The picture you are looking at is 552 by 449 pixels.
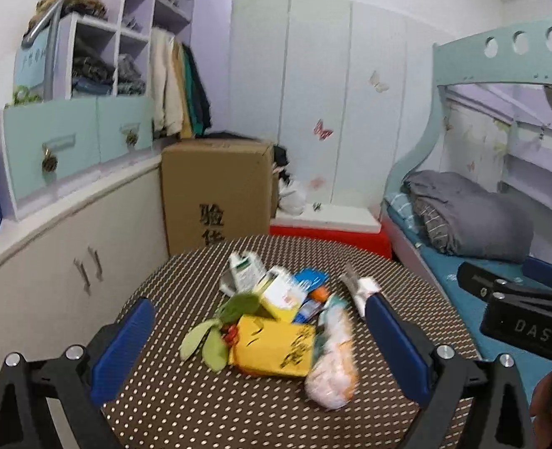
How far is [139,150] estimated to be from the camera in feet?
3.10

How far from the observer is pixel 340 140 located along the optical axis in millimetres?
1560

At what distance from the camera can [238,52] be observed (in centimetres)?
133.7

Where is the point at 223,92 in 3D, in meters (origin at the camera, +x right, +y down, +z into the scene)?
(-0.311, -0.813, 1.403)

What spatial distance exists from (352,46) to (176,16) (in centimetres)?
109.5

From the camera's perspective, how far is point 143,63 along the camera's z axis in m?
0.86

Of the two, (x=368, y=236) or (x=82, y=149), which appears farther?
(x=368, y=236)

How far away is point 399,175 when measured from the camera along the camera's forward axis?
1.60 metres

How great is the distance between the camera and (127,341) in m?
0.08

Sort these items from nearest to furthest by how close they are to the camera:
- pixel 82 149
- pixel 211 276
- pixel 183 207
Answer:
pixel 211 276
pixel 82 149
pixel 183 207

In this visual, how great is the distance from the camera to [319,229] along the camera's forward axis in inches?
56.94

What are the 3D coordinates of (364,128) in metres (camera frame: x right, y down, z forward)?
(0.584, -0.621, 1.515)

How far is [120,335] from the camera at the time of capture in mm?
76

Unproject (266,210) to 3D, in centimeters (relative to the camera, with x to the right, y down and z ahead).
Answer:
(-4.0, -5.6, 103.9)

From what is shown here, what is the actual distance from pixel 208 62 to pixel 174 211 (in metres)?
0.97

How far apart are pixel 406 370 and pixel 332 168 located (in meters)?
1.66

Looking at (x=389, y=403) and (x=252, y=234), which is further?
(x=252, y=234)

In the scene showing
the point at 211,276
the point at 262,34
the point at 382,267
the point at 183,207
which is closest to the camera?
the point at 211,276

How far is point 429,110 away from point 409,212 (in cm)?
74.6

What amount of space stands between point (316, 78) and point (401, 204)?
0.96 m

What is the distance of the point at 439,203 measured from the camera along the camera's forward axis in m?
1.19

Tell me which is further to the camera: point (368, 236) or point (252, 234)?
point (368, 236)

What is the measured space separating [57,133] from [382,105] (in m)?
1.70
